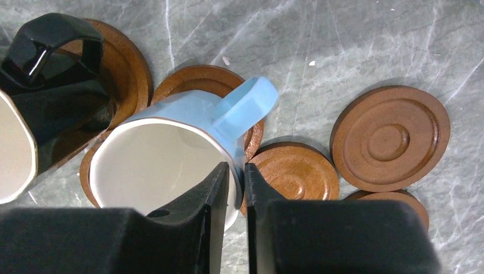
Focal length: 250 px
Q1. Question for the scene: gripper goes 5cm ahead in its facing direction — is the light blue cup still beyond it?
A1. No

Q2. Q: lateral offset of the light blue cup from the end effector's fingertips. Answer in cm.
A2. left by 6

